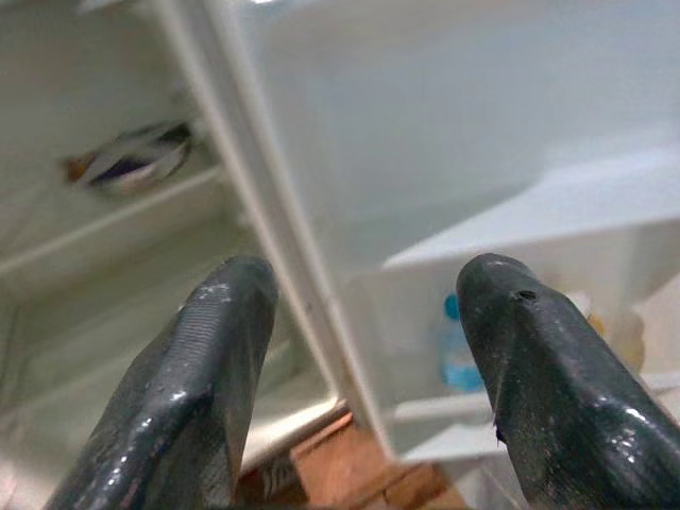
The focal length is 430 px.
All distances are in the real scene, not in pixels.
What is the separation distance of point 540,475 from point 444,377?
0.458 metres

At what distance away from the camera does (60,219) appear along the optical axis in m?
0.466

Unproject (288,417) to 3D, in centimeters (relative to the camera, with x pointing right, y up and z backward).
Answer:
(-8.2, -25.4, -67.4)

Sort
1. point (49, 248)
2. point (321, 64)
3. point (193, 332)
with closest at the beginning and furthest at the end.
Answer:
1. point (193, 332)
2. point (321, 64)
3. point (49, 248)

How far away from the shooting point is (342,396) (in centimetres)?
66.1

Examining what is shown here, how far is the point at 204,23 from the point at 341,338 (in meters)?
0.272

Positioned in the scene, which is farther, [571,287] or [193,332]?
[571,287]

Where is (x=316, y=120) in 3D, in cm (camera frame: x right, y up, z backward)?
(-1.9, 10.1, -32.3)

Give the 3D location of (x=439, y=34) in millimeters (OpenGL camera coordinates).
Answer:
(67, 150, -291)

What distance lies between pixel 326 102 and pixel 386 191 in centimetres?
9.3

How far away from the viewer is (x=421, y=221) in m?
0.371

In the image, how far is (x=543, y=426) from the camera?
6.7 centimetres

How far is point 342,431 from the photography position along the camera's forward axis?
26.85 inches

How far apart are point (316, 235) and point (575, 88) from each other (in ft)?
0.747

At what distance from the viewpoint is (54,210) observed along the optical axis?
18.41 inches

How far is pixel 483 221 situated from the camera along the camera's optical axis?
0.358 metres

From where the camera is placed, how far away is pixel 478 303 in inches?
3.62

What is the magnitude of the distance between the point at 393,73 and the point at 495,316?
272 millimetres

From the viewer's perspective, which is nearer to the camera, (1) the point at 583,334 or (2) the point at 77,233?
(1) the point at 583,334

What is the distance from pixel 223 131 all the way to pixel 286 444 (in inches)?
20.10

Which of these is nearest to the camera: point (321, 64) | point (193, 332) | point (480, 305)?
point (193, 332)

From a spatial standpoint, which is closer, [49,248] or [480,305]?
[480,305]

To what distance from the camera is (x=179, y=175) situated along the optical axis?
482mm
